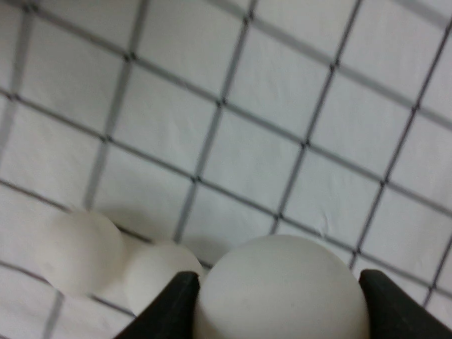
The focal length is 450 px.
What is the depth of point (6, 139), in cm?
22.8
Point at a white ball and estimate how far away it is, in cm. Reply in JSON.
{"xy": [280, 305], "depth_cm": 9.1}
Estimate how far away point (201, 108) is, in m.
0.231
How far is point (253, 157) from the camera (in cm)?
23.8
